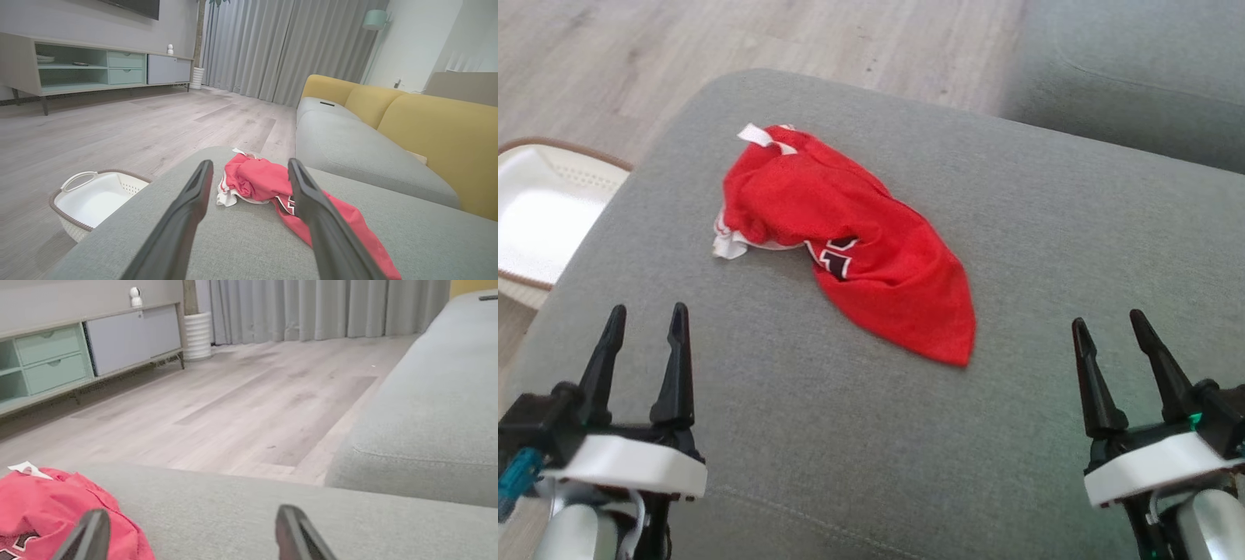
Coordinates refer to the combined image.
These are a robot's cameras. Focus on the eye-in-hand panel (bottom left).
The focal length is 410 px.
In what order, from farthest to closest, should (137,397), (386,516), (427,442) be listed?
(137,397), (427,442), (386,516)

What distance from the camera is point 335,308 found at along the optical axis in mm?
3810

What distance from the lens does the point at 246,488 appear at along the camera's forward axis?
44.8cm

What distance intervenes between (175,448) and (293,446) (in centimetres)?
46.9

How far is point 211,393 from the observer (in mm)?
2455

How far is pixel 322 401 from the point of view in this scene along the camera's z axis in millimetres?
2073

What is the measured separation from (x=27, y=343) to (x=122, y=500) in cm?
197.8

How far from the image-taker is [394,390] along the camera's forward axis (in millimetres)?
837

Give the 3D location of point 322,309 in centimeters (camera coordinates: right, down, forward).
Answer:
(60.4, -92.1, 384.3)

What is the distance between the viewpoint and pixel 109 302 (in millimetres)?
3031

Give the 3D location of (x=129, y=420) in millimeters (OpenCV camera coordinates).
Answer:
(-621, -3, 2108)

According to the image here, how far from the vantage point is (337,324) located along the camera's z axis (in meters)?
3.834

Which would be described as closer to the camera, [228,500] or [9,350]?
[228,500]

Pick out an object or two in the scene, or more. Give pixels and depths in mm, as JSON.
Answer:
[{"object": "red garment", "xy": [44, 534], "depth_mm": 294}]

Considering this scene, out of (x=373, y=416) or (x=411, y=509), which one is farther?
(x=373, y=416)

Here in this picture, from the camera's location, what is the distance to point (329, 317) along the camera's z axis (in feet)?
12.618

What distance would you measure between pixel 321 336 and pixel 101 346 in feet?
6.851

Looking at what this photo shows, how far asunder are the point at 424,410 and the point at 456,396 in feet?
0.220
